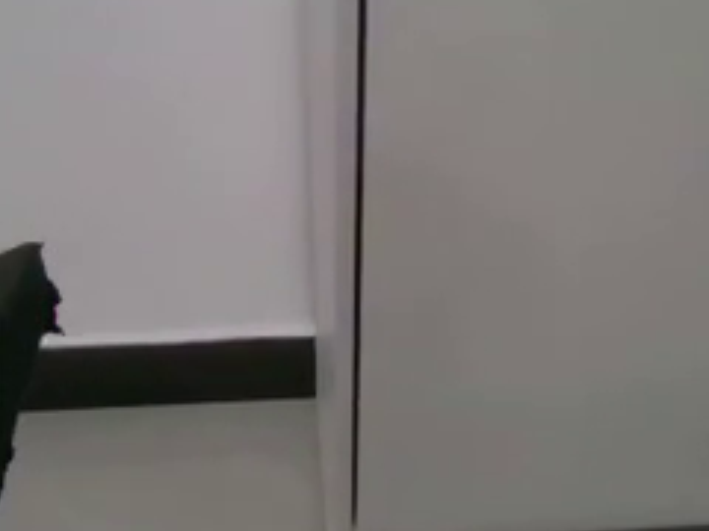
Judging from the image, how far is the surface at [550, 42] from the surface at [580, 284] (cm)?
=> Around 12.5 cm.
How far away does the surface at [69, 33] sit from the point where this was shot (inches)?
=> I'd say 23.8 in.
